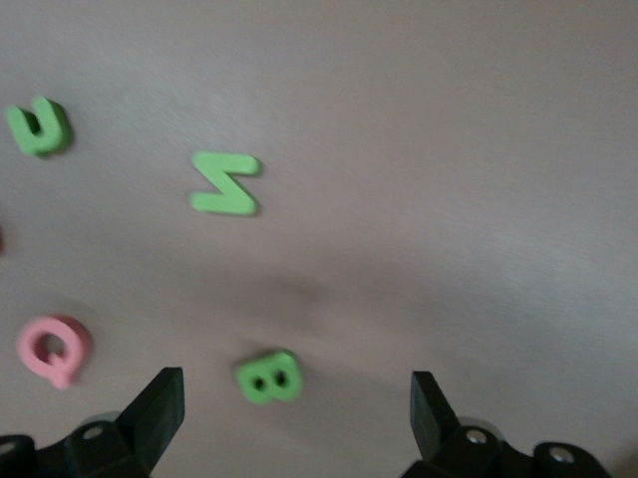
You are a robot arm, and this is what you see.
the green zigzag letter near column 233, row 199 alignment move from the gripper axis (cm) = left 3 / up 8
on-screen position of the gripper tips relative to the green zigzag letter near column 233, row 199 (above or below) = below
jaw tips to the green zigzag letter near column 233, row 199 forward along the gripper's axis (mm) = 38
